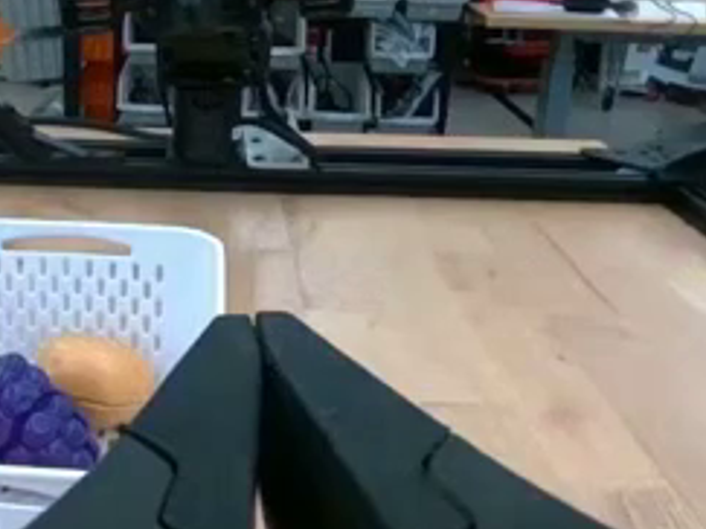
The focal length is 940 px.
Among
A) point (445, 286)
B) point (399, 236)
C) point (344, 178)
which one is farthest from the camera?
point (344, 178)

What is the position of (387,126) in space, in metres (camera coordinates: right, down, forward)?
(0.075, -0.333, 2.307)

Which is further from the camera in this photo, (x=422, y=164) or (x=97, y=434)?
(x=422, y=164)

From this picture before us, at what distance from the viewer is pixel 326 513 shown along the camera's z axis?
0.075m

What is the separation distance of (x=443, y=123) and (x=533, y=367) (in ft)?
6.246

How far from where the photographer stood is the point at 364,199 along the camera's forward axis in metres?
0.746

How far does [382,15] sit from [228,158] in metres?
1.524

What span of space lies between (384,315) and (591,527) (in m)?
0.498

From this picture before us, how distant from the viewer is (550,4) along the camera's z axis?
2332mm

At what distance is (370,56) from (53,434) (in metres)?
1.971

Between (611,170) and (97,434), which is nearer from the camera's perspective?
(97,434)

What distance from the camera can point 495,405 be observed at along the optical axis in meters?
0.484

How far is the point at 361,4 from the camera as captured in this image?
7.055 feet

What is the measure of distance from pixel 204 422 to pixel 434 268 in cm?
56.3

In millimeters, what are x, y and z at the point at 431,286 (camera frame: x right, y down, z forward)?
(45, 12, 605)

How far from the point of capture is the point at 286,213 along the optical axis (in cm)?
70.4

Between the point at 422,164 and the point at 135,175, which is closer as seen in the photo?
the point at 135,175

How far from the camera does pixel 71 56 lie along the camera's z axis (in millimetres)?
2406

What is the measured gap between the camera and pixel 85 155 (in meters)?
0.719

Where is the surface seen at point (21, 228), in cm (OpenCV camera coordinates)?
(-15.4, -1.6, 42.1)

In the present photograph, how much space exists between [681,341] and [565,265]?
0.339 ft

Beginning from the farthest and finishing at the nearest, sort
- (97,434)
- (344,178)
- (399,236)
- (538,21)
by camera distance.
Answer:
(538,21)
(344,178)
(399,236)
(97,434)

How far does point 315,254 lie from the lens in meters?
0.637
